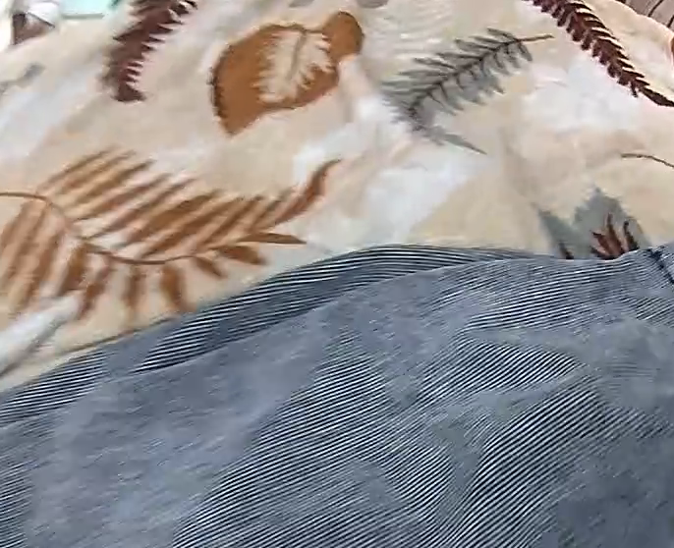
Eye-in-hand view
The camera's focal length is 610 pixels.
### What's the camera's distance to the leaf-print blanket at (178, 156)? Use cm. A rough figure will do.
31cm

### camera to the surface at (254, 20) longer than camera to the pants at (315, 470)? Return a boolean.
true

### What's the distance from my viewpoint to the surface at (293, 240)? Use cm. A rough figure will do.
25cm

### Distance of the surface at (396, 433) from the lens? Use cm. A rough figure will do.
16cm

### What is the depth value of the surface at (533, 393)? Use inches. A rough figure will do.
7in

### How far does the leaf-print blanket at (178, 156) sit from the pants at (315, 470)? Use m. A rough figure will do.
0.21m

